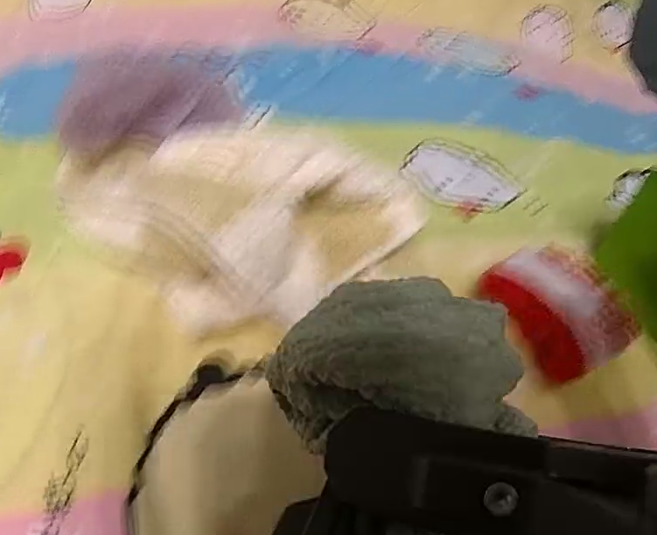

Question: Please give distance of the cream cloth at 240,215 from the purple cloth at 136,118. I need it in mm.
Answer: about 102 millimeters

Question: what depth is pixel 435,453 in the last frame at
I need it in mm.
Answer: about 77 millimeters

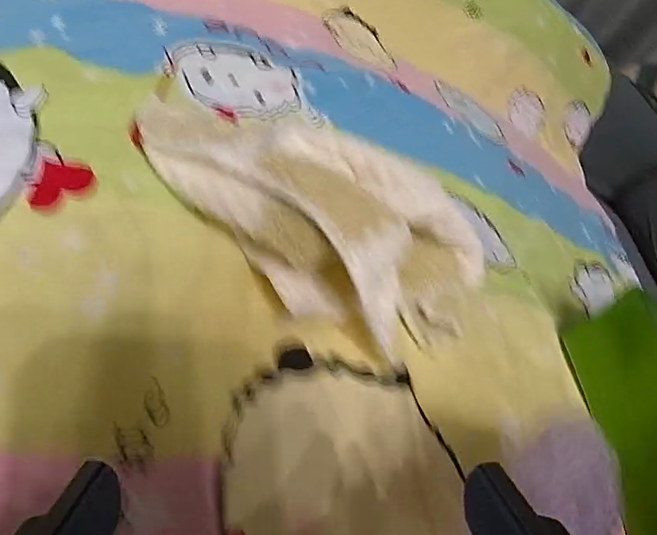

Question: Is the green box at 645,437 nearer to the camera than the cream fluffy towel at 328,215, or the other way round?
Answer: the cream fluffy towel

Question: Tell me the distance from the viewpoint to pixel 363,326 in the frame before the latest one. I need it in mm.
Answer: about 103 millimeters

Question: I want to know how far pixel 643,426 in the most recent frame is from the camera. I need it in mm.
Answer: about 252 millimeters

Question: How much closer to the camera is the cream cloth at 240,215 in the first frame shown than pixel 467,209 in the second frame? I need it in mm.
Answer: 176 millimeters

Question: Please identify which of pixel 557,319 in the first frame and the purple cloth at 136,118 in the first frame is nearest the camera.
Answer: pixel 557,319 in the first frame

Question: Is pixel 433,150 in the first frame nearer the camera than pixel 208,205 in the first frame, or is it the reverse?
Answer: pixel 208,205 in the first frame

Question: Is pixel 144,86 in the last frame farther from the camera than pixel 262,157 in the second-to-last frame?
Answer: yes

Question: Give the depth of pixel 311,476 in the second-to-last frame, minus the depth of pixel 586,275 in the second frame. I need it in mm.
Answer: -261 millimeters

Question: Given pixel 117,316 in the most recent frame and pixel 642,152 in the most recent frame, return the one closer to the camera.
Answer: pixel 117,316 in the most recent frame

